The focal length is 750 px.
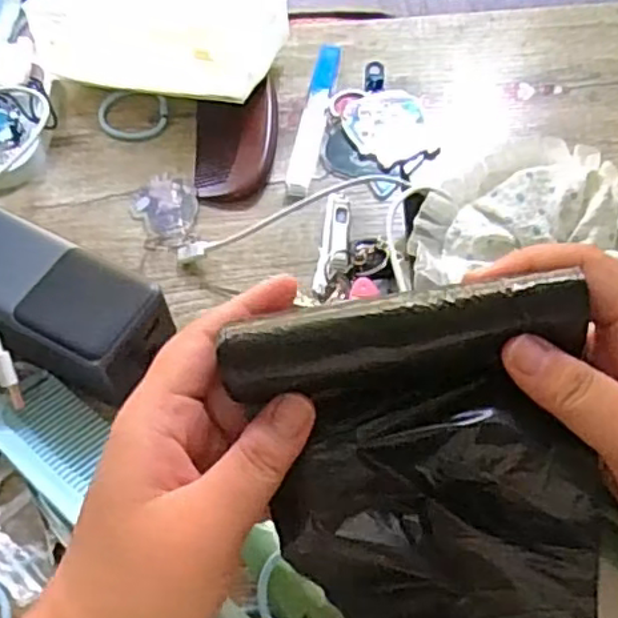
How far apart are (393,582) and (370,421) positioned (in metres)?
0.06

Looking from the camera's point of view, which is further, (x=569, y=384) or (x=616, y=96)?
(x=616, y=96)

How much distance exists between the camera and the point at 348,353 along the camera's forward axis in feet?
0.85

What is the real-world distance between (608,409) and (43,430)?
0.26 meters

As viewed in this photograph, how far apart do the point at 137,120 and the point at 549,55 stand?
0.928 ft

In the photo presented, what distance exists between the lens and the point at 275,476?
0.25 meters

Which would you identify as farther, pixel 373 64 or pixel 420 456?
pixel 373 64

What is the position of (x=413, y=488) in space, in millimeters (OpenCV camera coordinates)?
(37, 64, 268)

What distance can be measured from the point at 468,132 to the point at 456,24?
0.355 ft

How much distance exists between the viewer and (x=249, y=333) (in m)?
0.25

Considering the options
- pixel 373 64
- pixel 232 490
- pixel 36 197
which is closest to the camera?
pixel 232 490

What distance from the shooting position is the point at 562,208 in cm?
37.0

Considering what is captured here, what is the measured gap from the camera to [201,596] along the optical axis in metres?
0.24

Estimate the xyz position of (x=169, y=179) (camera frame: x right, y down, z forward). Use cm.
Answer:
(-8.6, -8.0, 46.0)

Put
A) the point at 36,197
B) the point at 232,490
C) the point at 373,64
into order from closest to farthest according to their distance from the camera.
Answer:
the point at 232,490 < the point at 36,197 < the point at 373,64

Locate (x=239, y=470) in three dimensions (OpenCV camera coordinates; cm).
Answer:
(-2.3, 5.3, 24.7)

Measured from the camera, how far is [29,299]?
14.27 inches

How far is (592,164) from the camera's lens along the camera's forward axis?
0.38m

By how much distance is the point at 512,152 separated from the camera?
1.267 feet

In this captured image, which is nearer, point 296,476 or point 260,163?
point 296,476

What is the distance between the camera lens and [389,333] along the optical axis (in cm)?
25.8

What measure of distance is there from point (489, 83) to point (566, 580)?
334mm

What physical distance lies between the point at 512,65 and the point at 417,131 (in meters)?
0.09
